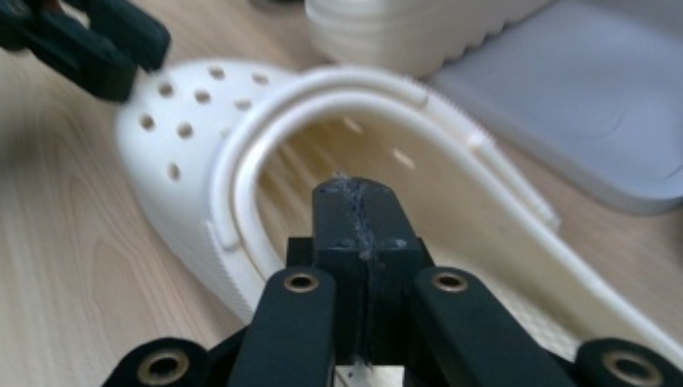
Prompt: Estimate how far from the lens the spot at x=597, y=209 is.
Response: 196 mm

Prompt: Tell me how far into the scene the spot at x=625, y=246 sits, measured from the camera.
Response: 185 mm

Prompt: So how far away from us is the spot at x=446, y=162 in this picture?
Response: 159 mm

